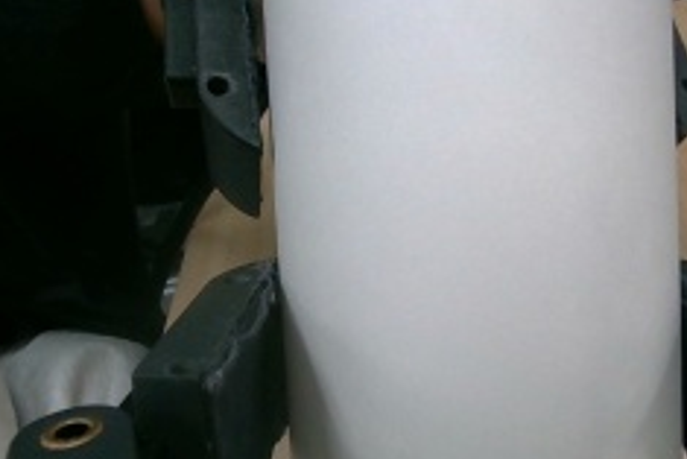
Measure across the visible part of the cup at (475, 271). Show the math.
Real span ~ 5.3 cm
Endpoints: (282, 271), (676, 271)
Apparent span = 676 - 282 = 394 px
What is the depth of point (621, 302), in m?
0.078
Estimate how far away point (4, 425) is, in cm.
26.4
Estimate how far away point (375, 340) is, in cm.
7.8
